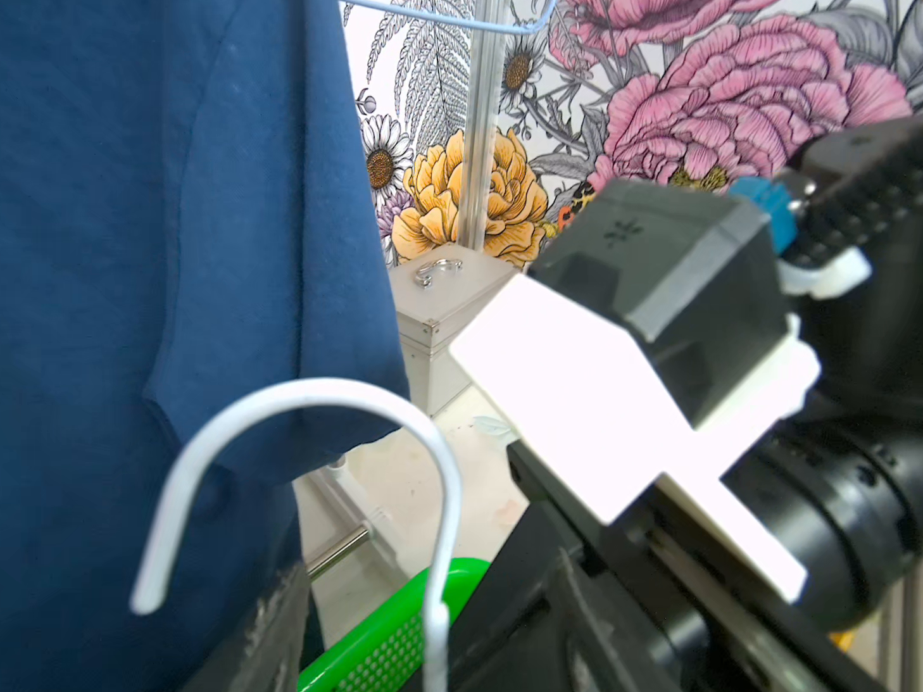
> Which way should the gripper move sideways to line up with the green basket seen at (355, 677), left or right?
left
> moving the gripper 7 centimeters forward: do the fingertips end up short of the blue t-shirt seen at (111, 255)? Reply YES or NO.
YES
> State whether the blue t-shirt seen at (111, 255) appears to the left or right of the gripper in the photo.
left
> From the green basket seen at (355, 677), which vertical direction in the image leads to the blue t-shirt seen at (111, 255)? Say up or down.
up
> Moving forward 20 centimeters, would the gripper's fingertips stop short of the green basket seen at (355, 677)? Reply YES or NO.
NO
